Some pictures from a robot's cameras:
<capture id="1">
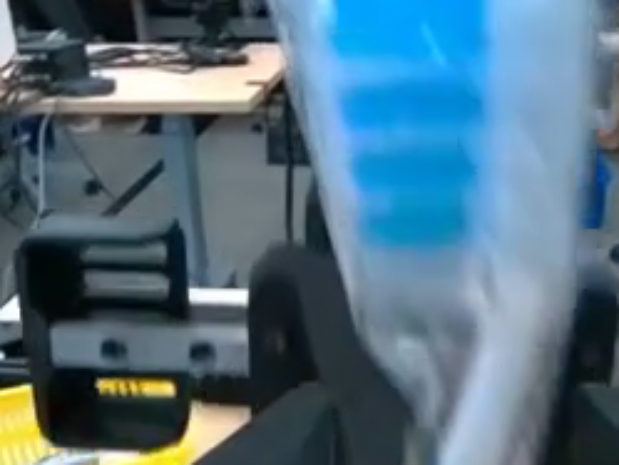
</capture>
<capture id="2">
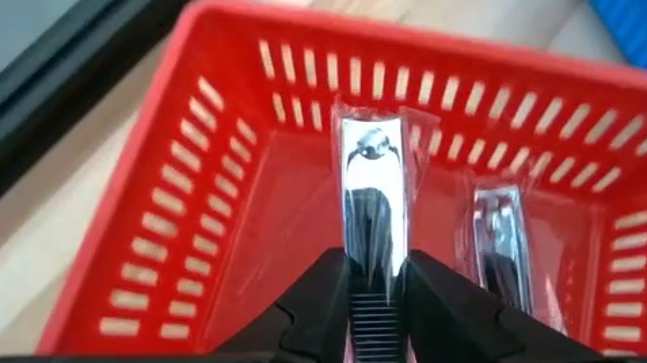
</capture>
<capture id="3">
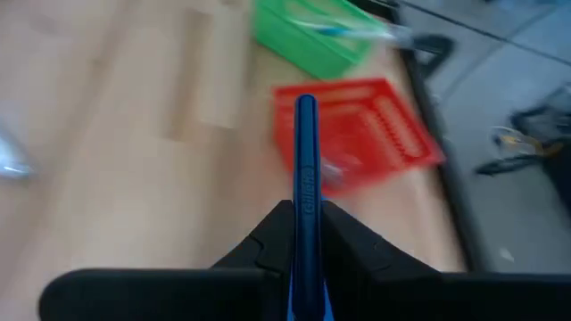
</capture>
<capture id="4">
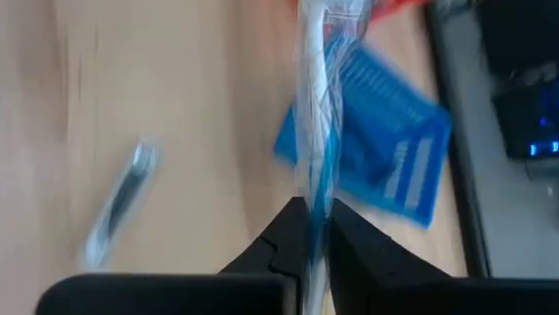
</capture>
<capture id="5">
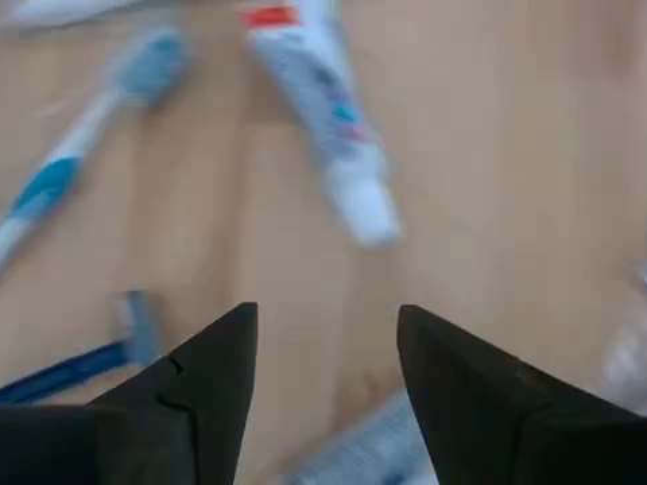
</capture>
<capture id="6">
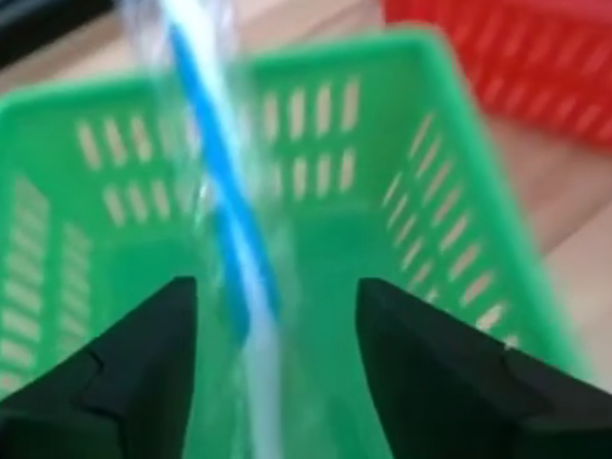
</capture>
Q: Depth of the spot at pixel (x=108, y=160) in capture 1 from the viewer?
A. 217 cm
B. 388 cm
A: B.
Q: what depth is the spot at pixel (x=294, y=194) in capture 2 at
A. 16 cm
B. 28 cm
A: A.
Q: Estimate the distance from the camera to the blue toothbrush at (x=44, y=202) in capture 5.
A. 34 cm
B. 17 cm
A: B.
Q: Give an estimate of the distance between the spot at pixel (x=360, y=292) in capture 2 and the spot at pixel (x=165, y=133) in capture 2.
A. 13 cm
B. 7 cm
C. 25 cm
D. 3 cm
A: B.
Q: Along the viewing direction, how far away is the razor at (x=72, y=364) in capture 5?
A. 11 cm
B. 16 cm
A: B.
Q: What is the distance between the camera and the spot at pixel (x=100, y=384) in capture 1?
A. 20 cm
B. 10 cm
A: A.
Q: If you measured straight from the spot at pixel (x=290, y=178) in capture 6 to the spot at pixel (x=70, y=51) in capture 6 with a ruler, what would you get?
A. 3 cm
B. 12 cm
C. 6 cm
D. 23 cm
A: B.
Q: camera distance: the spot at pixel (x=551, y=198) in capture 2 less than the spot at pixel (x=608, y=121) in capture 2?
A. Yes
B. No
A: B.
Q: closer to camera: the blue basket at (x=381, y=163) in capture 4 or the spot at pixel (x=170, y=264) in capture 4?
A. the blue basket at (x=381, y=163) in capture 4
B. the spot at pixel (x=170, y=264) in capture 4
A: B.
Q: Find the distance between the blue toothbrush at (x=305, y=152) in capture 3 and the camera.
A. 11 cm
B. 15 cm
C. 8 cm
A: A.
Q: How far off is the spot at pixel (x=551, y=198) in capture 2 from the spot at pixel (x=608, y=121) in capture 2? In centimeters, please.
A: 4 cm
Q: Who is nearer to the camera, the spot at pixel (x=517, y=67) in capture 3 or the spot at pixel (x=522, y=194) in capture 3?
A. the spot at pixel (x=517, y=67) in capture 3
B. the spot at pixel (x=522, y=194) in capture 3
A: B.
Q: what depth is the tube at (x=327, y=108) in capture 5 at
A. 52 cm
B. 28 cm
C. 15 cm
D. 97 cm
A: C.
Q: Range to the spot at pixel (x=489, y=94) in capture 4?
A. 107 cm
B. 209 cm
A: B.
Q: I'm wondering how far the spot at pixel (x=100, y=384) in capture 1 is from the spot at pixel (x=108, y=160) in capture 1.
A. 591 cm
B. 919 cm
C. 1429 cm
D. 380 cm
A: D.
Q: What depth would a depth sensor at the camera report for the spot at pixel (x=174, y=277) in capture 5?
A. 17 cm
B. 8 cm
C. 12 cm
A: A.
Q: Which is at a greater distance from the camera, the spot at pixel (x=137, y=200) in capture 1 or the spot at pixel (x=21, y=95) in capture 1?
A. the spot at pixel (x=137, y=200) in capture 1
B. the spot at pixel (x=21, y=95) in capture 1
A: A.
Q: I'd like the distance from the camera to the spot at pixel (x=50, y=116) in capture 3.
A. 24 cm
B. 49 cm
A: A.
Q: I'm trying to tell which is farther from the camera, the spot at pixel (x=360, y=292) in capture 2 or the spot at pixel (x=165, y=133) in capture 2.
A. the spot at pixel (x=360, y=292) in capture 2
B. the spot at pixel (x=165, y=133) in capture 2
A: B.
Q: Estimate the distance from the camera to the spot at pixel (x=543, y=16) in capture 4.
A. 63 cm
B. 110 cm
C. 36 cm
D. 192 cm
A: D.
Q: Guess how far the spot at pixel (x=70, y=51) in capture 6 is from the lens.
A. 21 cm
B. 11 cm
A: A.
